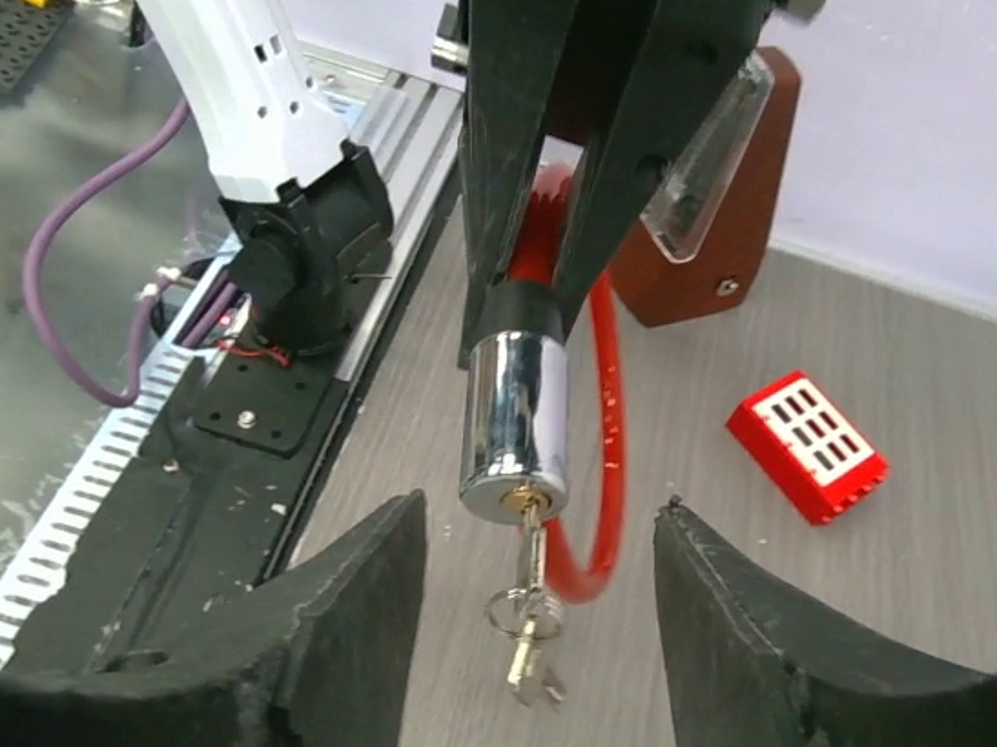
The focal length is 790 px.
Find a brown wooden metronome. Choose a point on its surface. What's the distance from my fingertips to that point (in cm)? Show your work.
Where the fingertips would meet: pixel (533, 516), depth ≈ 14.9 cm
Brown wooden metronome: pixel (691, 250), depth ≈ 57.0 cm
Ahead = object depth - fingertip depth = 57.0 - 14.9 = 42.1 cm
Right of the fingertips ≈ 10.6 cm
Down from the fingertips ≈ -14.4 cm
Distance = √(ahead² + right² + down²) = √(42.1² + 10.6² + (-14.4)²) = 45.7 cm
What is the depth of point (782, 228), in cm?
77.3
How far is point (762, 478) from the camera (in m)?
0.565
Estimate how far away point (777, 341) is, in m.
0.640
